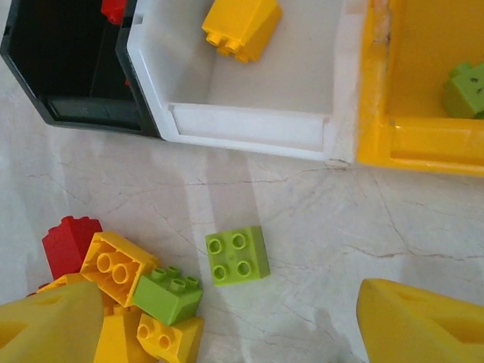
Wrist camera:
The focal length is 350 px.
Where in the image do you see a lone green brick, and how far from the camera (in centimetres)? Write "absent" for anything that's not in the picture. [237, 256], 21cm
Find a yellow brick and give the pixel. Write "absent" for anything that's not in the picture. [242, 17]
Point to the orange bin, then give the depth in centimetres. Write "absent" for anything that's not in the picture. [378, 63], 13cm
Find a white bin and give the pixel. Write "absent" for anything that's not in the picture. [249, 124]
